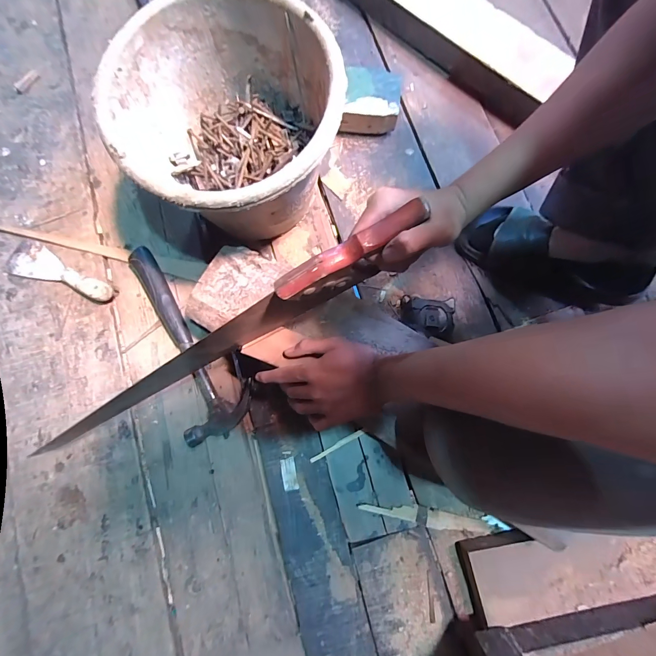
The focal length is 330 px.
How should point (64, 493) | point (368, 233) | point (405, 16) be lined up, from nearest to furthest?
point (368, 233) < point (64, 493) < point (405, 16)

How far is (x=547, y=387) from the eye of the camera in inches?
7.14

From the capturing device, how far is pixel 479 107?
0.60 metres

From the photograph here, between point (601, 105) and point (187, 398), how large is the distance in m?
0.57

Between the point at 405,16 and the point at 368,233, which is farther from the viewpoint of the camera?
the point at 405,16

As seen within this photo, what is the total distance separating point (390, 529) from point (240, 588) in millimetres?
229

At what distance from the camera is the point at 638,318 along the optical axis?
16.5 centimetres

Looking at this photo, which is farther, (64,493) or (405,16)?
(405,16)

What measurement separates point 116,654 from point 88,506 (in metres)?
0.19

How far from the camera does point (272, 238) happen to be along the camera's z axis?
0.56m

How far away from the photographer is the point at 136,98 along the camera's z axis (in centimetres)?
42.8

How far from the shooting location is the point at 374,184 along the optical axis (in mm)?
577

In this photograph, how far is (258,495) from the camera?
498 millimetres

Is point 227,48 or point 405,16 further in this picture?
point 405,16

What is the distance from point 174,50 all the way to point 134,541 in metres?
0.67

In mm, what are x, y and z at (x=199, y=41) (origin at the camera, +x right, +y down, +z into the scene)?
(-169, -377, 437)

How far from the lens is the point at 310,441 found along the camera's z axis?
50.0cm

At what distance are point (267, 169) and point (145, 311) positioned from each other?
0.969ft

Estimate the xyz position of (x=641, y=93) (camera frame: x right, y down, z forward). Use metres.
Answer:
(0.239, -0.179, 0.253)

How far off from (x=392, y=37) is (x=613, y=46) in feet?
1.66

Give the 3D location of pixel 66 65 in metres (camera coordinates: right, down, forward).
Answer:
(-0.484, -0.485, 0.614)

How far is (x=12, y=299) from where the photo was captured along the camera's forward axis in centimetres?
53.3

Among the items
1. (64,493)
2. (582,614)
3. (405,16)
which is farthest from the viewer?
(405,16)
